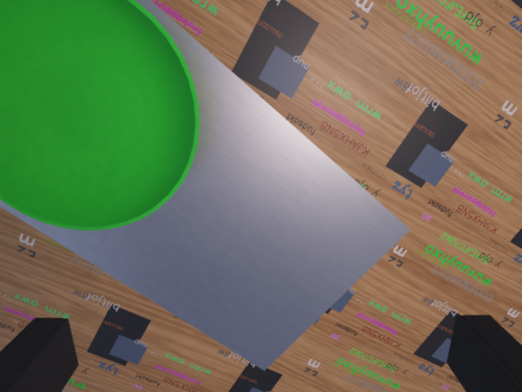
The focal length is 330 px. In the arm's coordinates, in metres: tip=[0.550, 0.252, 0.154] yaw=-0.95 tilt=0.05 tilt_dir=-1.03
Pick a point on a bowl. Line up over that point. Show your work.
Bowl: pixel (91, 112)
Spot straight below the gripper: (248, 160)
Error right in the picture: about -0.131 m
Error up in the picture: about 0.045 m
Picture right, in the arm's axes = (cos(yaw), sin(yaw)) = (cos(-0.95), sin(-0.95)) = (0.582, -0.813)
Picture up, in the arm's axes = (-sin(yaw), cos(yaw)) = (0.813, 0.582)
Move = error right * picture right + error up * picture up = -0.131 * (0.582, -0.813) + 0.045 * (0.813, 0.582) = (-0.040, 0.133) m
New position = tip + move = (0.550, 0.252) + (-0.040, 0.133) = (0.510, 0.385) m
Length of the move = sqrt((-0.040)^2 + 0.133^2) = 0.139 m
Lined up before the move (within 0.02 m)? 0.139 >= 0.02, so no
